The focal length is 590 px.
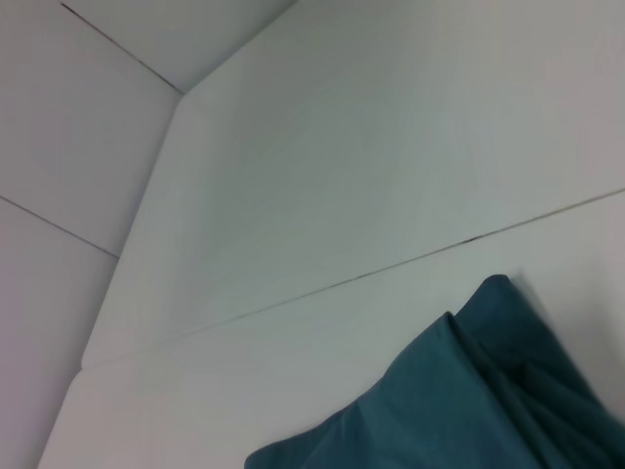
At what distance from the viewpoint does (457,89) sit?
0.554m

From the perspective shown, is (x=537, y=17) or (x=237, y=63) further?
(x=237, y=63)

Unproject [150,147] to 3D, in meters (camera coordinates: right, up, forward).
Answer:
(-0.318, 0.169, 1.123)

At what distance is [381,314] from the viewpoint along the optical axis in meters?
0.480

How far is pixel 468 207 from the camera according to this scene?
46.7 cm

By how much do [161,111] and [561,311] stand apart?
96.0 cm

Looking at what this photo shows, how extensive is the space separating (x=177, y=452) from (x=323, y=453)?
0.706 ft

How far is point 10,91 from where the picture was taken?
3.116 ft

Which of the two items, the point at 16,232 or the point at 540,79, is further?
the point at 16,232

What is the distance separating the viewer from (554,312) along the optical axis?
0.370m

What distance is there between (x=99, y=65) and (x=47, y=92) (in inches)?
4.62

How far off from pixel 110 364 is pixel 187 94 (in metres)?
0.581

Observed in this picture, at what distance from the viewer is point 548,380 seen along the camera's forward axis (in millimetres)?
346

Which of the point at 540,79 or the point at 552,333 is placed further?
the point at 540,79

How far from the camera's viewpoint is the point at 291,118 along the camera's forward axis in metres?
0.788

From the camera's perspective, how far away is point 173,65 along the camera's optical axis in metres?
1.134

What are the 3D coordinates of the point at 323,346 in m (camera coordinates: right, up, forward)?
(0.004, -0.095, 0.512)
